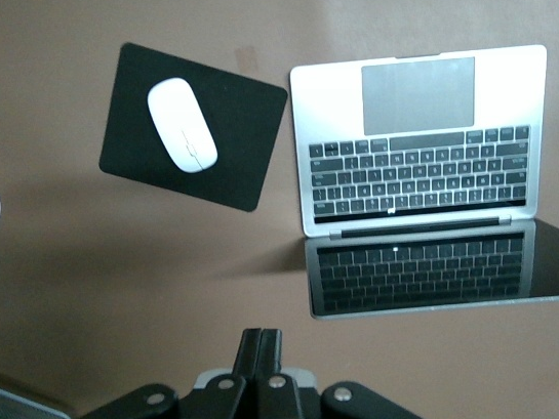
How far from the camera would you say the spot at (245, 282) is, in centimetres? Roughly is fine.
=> The spot at (245, 282) sits about 54 centimetres away.
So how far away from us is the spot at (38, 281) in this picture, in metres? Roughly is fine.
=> It's roughly 0.55 metres from the lens.
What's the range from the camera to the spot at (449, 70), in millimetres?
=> Around 459 millimetres.
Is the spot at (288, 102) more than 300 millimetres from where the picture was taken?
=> yes
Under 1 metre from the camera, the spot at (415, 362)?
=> yes
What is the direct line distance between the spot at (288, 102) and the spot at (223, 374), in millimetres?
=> Approximately 403 millimetres.
